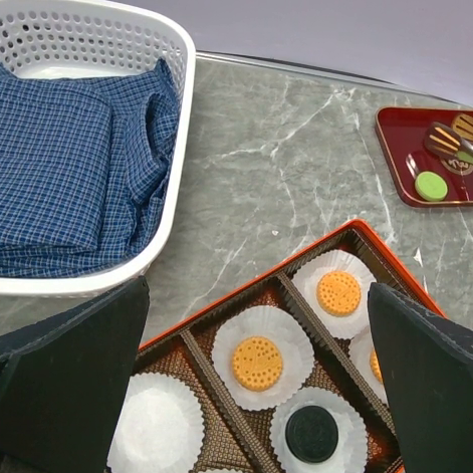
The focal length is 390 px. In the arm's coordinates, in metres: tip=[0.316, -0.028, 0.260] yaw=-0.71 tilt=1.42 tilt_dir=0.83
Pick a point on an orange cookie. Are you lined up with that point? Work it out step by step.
Orange cookie: at (257, 362)
Going straight down, the gripper lands at: (216, 389)
Gap right in the picture ≈ 0.037 m
Gap up in the picture ≈ 0.032 m
Picture right, in the arm's axes = (cos(yaw), sin(yaw)) = (cos(-0.71), sin(-0.71)) = (0.758, -0.652)
Picture up, in the arm's axes = (-sin(yaw), cos(yaw)) = (0.652, 0.758)
Move = gap right × picture right + gap up × picture up = 0.037 × (0.758, -0.652) + 0.032 × (0.652, 0.758) = (0.049, 0.000) m
Goal = tip + move = (0.316, -0.028) + (0.049, 0.000) = (0.365, -0.028) m
Length of the move = √(0.049² + 0.000²) = 0.049 m
Lined up (within 0.02 m)? 0.049 ≥ 0.02, so no
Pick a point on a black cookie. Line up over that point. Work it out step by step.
Black cookie: at (310, 427)
Going straight down, the gripper lands at: (216, 389)
Gap right in the picture ≈ 0.086 m
Gap up in the picture ≈ -0.022 m
Picture right, in the arm's axes = (cos(yaw), sin(yaw)) = (cos(-0.71), sin(-0.71)) = (0.758, -0.652)
Picture up, in the arm's axes = (-sin(yaw), cos(yaw)) = (0.652, 0.758)
Move = gap right × picture right + gap up × picture up = 0.086 × (0.758, -0.652) + (-0.022) × (0.652, 0.758) = (0.051, -0.073) m
Goal = tip + move = (0.316, -0.028) + (0.051, -0.073) = (0.367, -0.101) m
Length of the move = √(0.051² + (-0.073)²) = 0.089 m
Lined up before moving (within 0.02 m)? 0.089 ≥ 0.02, so no
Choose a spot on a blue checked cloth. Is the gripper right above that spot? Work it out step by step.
Blue checked cloth: at (74, 208)
Going straight down, the gripper lands at: (216, 389)
Gap right in the picture ≈ -0.146 m
Gap up in the picture ≈ 0.151 m
Picture right, in the arm's axes = (cos(yaw), sin(yaw)) = (cos(-0.71), sin(-0.71)) = (0.758, -0.652)
Picture up, in the arm's axes = (-sin(yaw), cos(yaw)) = (0.652, 0.758)
Move = gap right × picture right + gap up × picture up = -0.146 × (0.758, -0.652) + 0.151 × (0.652, 0.758) = (-0.012, 0.210) m
Goal = tip + move = (0.316, -0.028) + (-0.012, 0.210) = (0.304, 0.182) m
Length of the move = √((-0.012)² + 0.210²) = 0.210 m
Lined up (within 0.02 m)? 0.210 ≥ 0.02, so no
